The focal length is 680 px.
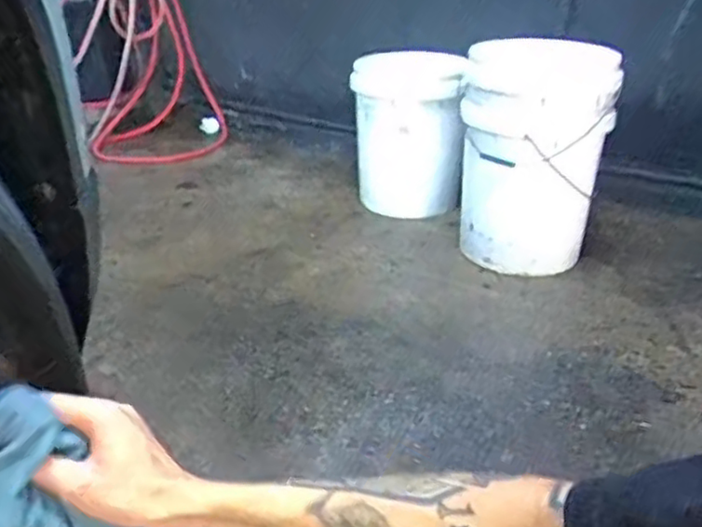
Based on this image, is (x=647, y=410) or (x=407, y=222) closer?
(x=647, y=410)

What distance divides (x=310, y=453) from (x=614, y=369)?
530 mm

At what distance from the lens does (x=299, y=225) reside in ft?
5.54

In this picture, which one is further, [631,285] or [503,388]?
[631,285]

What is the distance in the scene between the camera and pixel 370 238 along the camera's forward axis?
1.60 m

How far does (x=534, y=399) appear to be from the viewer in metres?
1.08

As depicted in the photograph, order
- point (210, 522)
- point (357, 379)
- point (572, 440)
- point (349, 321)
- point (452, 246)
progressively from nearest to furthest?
point (210, 522) < point (572, 440) < point (357, 379) < point (349, 321) < point (452, 246)

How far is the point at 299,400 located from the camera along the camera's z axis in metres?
1.09

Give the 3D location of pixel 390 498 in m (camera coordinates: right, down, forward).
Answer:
(0.025, 0.147, 0.425)

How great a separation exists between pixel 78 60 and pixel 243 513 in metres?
2.15

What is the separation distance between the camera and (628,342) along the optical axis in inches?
46.75

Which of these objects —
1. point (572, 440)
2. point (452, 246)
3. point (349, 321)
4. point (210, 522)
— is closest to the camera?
point (210, 522)

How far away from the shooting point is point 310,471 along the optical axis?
0.97 m

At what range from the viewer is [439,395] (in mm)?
1092

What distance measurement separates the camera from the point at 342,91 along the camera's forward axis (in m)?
1.99

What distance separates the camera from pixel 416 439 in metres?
1.01

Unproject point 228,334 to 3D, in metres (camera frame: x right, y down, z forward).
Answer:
(-0.232, 0.135, 1.290)

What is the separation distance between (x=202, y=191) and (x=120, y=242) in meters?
0.31

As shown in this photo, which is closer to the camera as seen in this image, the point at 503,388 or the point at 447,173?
the point at 503,388

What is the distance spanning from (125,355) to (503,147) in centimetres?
80.4

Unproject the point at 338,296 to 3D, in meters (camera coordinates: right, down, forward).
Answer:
(-0.025, 0.067, 1.378)

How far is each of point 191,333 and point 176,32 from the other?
4.680 feet

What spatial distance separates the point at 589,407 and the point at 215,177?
1.38 m
